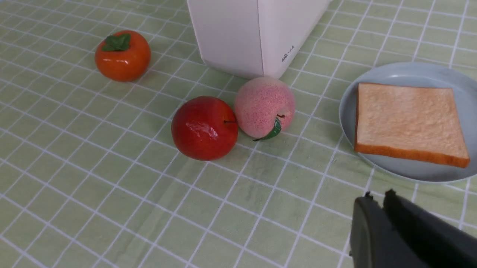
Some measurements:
With a dark bar growing down from the image's top, would the red apple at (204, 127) stay uncovered longer than the orange persimmon?
yes
Exchanging the orange persimmon with the red apple, does the red apple travel toward the image's left or right side?
left
Compared with the pink peach, which side edge of the frame is the orange persimmon closer to, right or left?
left
